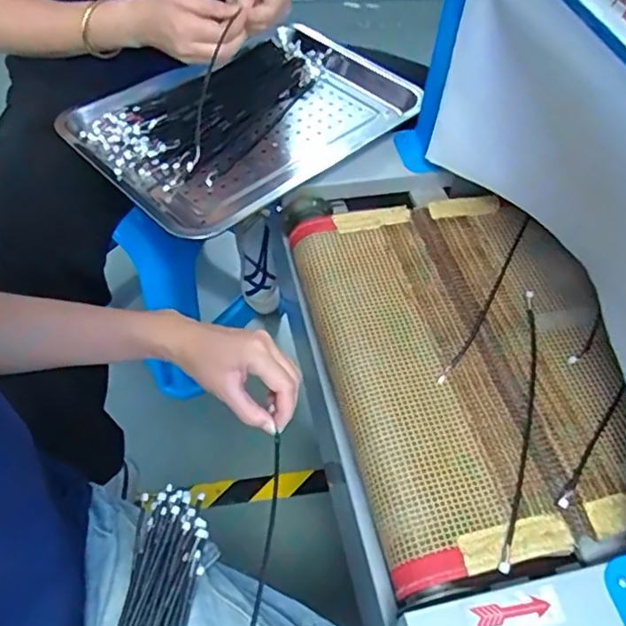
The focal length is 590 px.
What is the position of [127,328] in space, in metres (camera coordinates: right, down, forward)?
(-0.148, 0.012, 0.473)

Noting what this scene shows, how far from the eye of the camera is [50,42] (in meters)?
0.719

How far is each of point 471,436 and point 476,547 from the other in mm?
94

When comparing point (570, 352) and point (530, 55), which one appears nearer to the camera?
point (530, 55)

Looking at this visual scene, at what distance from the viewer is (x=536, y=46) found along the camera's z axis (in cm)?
50.7

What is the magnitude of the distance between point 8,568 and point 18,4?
650 mm

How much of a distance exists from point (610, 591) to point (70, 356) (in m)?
0.447

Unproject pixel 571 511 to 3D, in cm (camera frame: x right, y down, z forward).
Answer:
(20.8, 16.0, 47.7)

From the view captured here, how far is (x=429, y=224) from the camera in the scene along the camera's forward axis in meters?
0.677

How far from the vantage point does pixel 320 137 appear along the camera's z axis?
2.480 feet

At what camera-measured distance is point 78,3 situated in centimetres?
68.3

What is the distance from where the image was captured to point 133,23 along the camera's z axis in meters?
0.675

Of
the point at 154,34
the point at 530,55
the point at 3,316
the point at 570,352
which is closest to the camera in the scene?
the point at 3,316

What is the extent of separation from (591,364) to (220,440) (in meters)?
0.750

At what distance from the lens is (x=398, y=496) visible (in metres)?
0.494

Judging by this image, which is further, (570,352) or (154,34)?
(154,34)

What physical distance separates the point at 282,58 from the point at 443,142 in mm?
285

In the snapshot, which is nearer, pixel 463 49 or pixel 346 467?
pixel 346 467

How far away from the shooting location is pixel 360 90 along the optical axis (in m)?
0.804

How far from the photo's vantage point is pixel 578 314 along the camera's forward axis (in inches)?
23.80

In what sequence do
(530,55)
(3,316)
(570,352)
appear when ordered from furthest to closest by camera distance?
(570,352) > (530,55) > (3,316)

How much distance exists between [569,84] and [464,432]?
0.298m

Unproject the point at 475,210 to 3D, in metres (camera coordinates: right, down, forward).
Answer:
(0.191, -0.120, 0.692)
